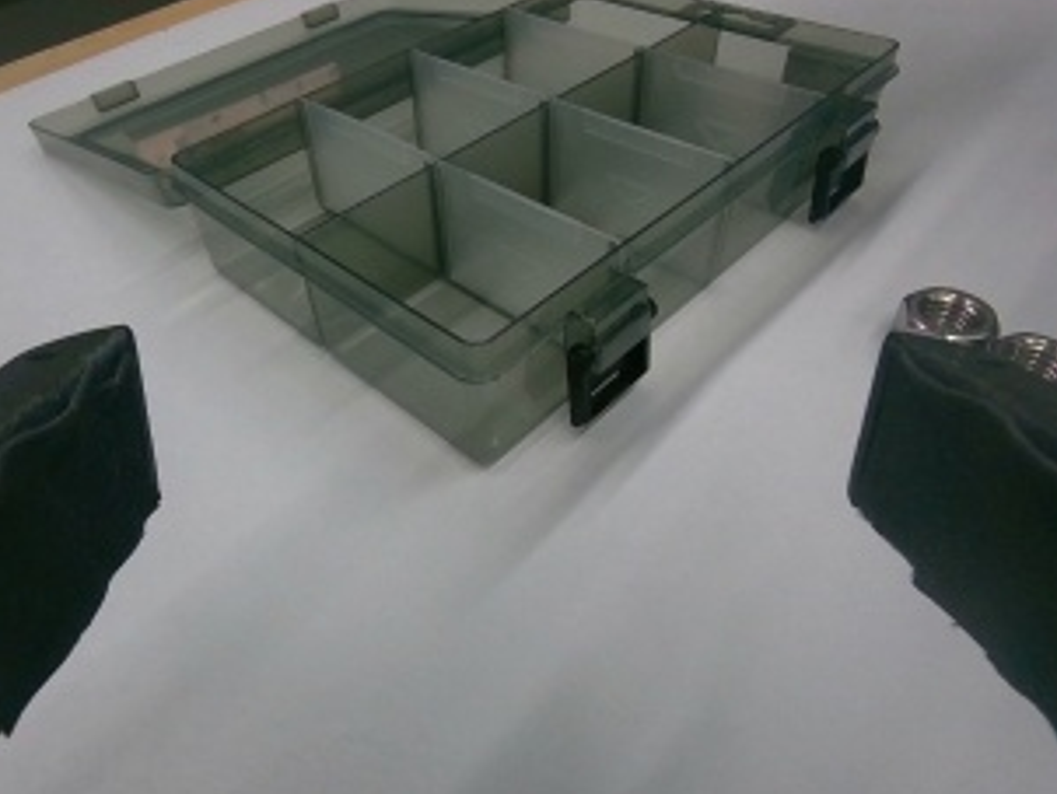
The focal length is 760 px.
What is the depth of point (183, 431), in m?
0.20
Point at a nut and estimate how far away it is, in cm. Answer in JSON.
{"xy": [953, 313], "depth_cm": 20.2}
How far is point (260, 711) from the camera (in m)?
0.14
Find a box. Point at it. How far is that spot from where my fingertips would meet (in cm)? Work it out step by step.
Where the fingertips would meet: pixel (485, 359), depth ~ 10.8 cm
Box: pixel (481, 344), depth ~ 15.4 cm
Forward = object depth - fingertip depth = 15.4 - 10.8 = 4.6 cm
Right of the fingertips ~ 0.1 cm
Down from the fingertips ~ -0.5 cm
Total distance = sqrt(forward**2 + right**2 + down**2) = sqrt(4.6**2 + 0.1**2 + (-0.5)**2) = 4.6 cm
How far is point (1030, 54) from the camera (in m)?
0.33
